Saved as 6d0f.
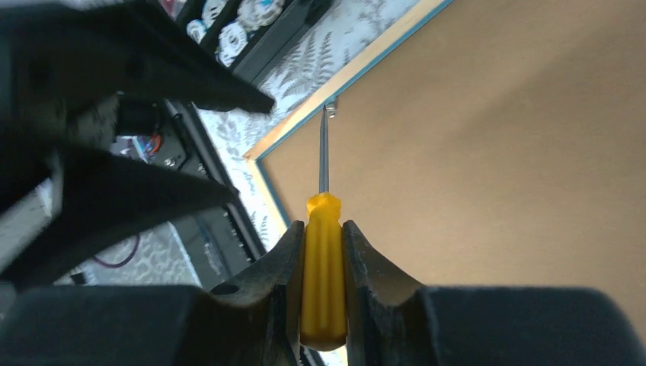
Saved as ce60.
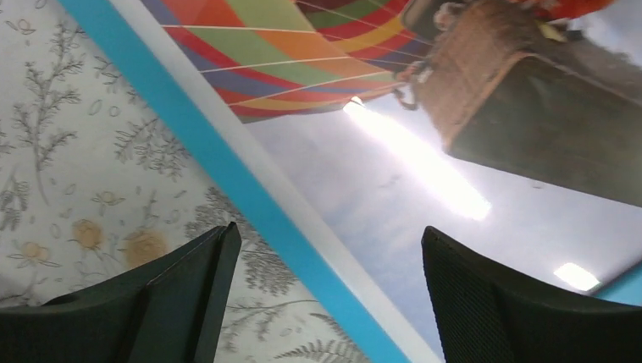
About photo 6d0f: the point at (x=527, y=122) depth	0.255 meters
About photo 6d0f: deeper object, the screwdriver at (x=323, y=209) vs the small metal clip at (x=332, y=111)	the small metal clip
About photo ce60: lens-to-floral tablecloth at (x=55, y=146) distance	0.229 meters
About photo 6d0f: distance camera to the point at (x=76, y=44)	0.095 meters
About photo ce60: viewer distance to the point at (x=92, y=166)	0.232 meters
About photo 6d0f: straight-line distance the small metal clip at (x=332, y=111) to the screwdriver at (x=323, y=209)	0.220 meters
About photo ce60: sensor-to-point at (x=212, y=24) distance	0.209 meters
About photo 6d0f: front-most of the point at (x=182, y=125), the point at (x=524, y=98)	the point at (x=524, y=98)
